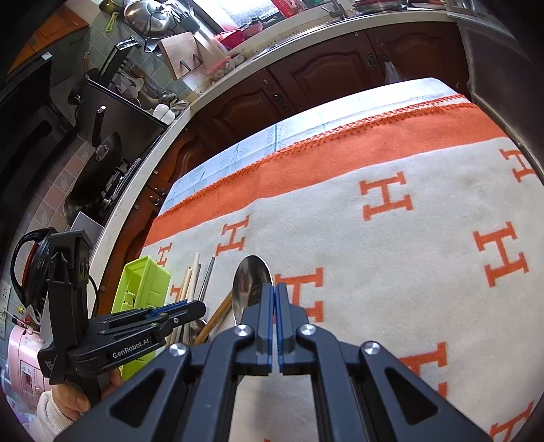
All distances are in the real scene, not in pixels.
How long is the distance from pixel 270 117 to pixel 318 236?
2.283 feet

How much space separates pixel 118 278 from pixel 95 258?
8.4 centimetres

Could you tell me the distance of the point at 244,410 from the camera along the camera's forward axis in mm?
127

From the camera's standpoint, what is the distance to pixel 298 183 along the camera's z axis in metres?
0.233

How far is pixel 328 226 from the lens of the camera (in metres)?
0.181

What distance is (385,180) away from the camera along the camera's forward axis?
17.0 cm

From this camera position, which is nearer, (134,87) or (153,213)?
(153,213)

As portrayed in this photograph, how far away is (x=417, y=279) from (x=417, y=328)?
0.034 m

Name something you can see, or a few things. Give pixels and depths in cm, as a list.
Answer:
- steel spoon (250,280): 13.5 cm
- pan (101,159): 48.2 cm
- basket (142,285): 23.4 cm

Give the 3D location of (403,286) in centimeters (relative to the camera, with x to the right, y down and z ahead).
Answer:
(9.1, 3.6, 12.1)

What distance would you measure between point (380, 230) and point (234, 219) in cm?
17.6

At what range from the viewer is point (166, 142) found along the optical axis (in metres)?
0.574

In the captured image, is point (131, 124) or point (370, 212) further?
point (131, 124)

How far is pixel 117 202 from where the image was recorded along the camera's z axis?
18.12 inches

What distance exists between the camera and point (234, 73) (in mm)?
561

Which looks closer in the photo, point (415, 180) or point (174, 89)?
point (415, 180)

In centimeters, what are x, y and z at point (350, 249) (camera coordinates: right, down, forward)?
(6.2, 1.2, 15.8)

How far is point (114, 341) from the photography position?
98 mm
